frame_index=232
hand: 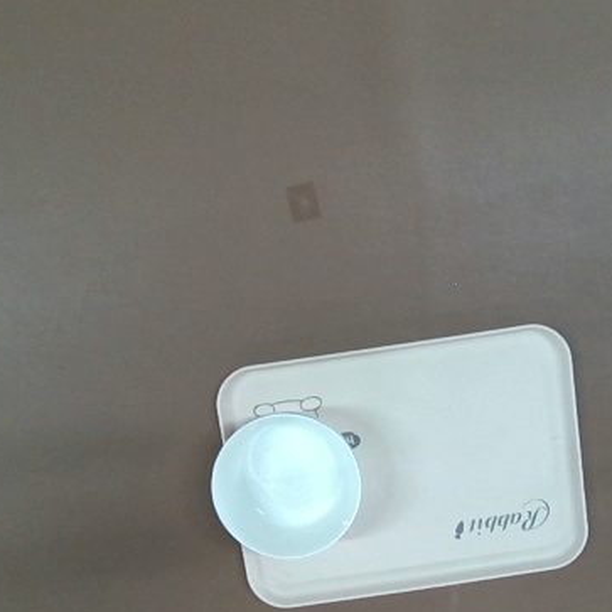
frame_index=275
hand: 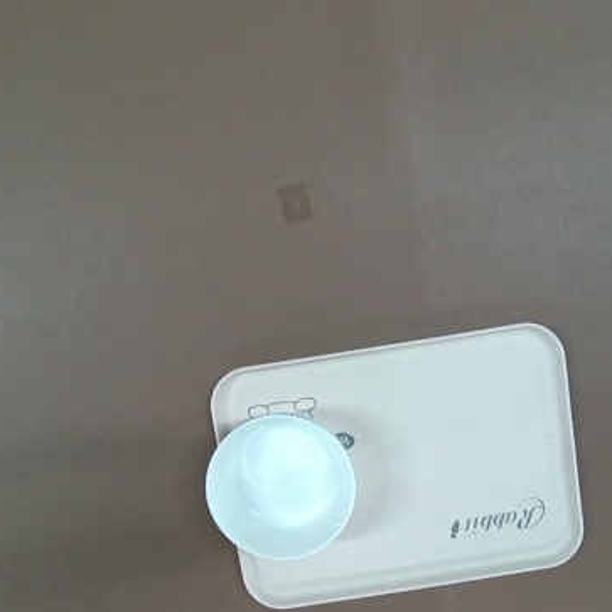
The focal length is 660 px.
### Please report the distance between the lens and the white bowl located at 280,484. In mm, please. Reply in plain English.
The white bowl located at 280,484 sits about 561 mm away.

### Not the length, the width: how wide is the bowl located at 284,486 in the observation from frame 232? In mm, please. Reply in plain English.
I'd estimate 120 mm.

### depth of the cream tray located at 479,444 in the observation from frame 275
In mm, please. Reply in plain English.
Estimated at 572 mm.

